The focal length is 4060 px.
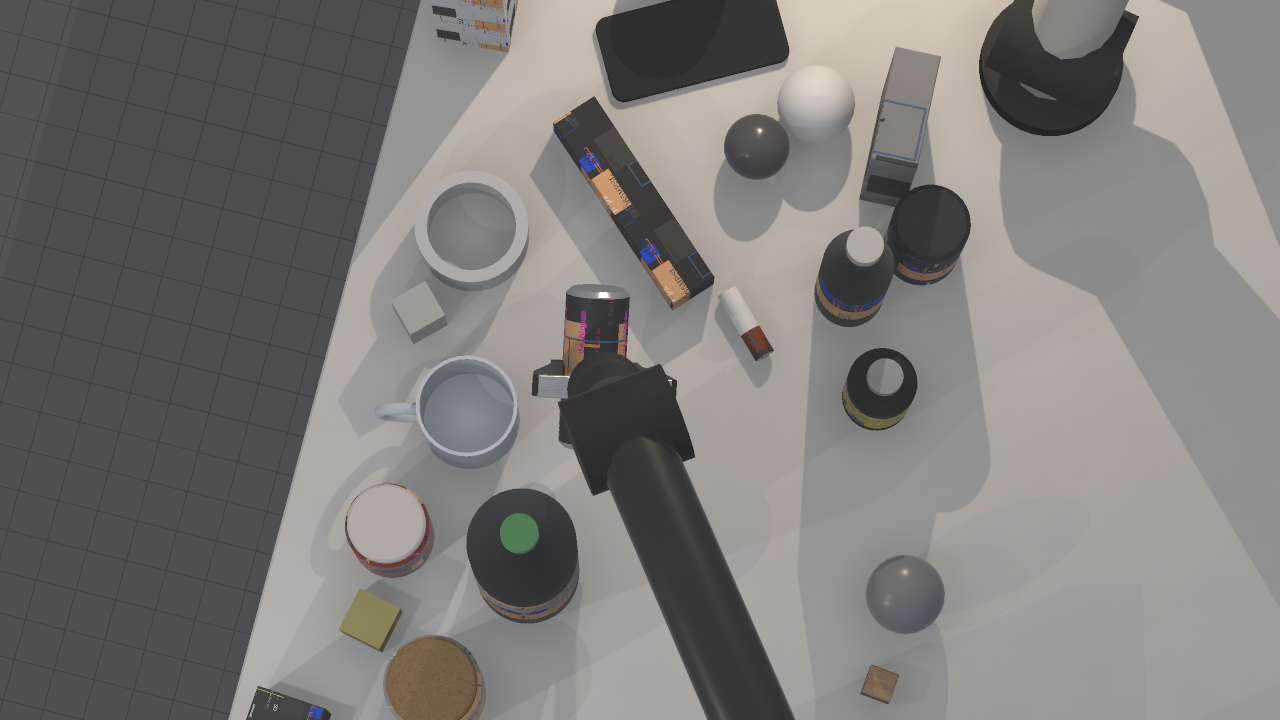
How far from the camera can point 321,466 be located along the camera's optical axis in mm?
3470

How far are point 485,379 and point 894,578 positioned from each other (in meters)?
0.392

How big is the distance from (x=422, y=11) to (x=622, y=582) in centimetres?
52.8

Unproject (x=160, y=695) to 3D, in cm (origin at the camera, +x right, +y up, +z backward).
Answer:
(-50.1, -35.1, -424.6)

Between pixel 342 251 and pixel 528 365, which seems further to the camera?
pixel 342 251

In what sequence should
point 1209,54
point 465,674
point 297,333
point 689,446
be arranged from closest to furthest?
point 689,446 → point 465,674 → point 1209,54 → point 297,333

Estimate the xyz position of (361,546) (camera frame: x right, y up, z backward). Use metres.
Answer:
(-0.230, -0.154, -3.347)

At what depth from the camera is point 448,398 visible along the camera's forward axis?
11.401ft

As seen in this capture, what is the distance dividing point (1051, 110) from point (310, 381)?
1099 mm

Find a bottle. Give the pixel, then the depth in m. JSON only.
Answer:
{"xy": [879, 389], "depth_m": 3.361}

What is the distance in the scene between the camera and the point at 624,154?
3.474 meters

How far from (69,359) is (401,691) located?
1.106 m

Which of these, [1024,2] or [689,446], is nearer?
[689,446]

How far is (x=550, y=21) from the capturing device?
11.580 ft

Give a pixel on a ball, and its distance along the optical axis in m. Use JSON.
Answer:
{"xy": [905, 594], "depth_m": 3.389}

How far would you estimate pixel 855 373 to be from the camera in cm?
339.2

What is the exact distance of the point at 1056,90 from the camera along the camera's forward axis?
3405 millimetres

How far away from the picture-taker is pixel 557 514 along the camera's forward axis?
3.215 meters

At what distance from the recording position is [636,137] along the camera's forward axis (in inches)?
138.37
